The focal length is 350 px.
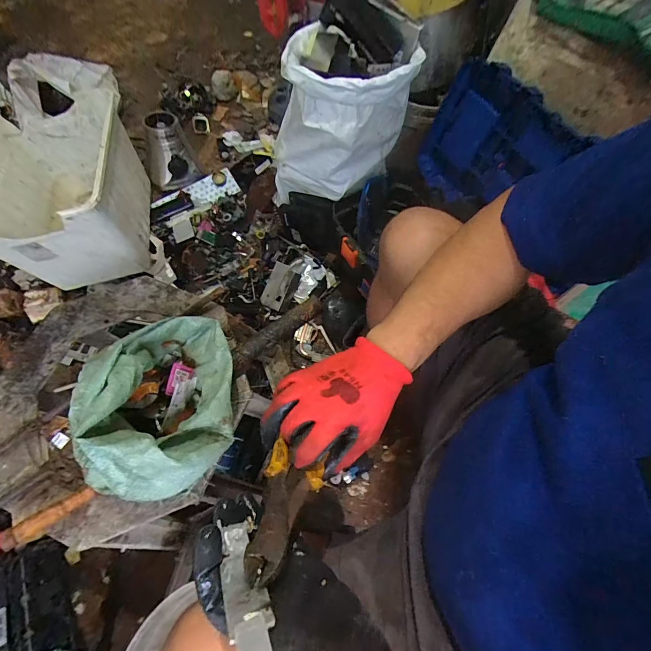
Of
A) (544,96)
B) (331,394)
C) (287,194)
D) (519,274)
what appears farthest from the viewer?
(287,194)

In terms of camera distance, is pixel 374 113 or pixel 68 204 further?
pixel 68 204

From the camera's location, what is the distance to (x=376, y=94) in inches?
26.23

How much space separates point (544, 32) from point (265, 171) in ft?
2.45

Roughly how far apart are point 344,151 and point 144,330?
0.55 metres

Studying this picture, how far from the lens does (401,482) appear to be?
2.712ft

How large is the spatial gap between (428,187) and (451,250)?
59.0cm

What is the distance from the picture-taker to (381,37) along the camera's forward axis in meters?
0.69

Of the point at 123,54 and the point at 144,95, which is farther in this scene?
the point at 123,54

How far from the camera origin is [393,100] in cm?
73.1

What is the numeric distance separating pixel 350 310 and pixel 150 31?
4.402ft

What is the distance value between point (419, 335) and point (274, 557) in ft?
0.76

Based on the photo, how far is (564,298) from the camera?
387mm

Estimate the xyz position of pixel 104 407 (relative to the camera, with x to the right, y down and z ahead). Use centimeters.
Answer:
(-24.3, 9.0, 38.5)

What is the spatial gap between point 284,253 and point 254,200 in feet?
0.93

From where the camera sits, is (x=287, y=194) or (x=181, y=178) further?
(x=181, y=178)

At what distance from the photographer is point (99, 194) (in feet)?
2.36

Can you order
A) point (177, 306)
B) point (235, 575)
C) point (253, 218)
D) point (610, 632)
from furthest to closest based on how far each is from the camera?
point (253, 218) → point (177, 306) → point (235, 575) → point (610, 632)

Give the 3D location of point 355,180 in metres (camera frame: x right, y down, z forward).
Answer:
(0.074, -0.358, 0.864)

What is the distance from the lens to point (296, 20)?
897mm

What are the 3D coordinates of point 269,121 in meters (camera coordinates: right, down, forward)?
(-0.190, -0.698, 1.197)

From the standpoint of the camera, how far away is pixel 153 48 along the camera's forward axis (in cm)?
132.1

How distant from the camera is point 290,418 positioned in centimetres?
32.4
